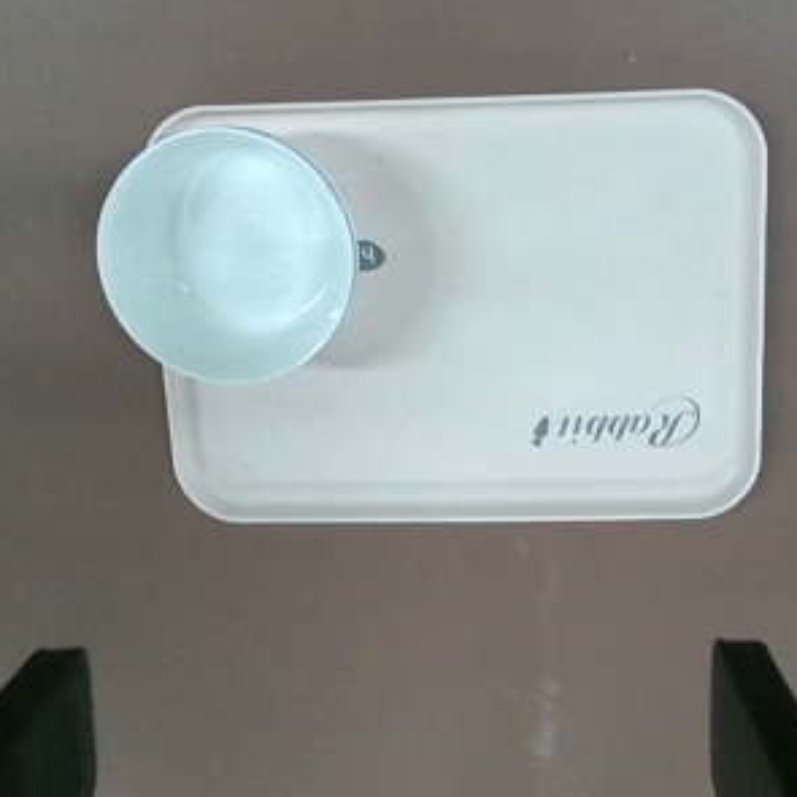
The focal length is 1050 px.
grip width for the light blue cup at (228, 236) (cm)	12
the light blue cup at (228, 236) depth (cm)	52
